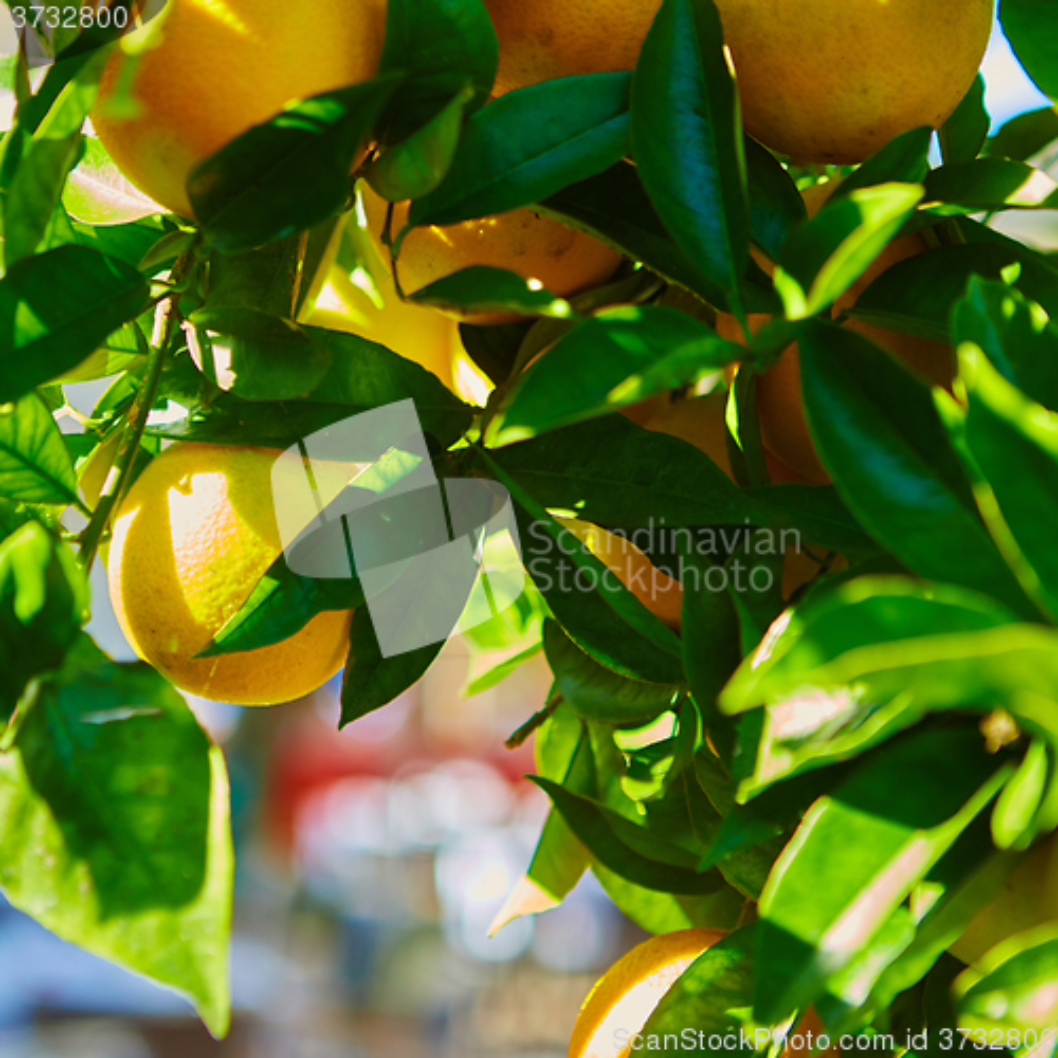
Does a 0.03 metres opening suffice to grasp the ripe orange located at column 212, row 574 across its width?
no

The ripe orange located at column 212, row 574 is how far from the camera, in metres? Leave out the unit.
0.476

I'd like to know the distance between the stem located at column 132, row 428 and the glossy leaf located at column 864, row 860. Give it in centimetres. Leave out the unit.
24.5

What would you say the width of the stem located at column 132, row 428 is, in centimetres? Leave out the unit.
0.5

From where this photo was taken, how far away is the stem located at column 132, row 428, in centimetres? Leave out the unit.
46.0

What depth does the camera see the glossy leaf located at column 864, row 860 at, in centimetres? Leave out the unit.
34.5

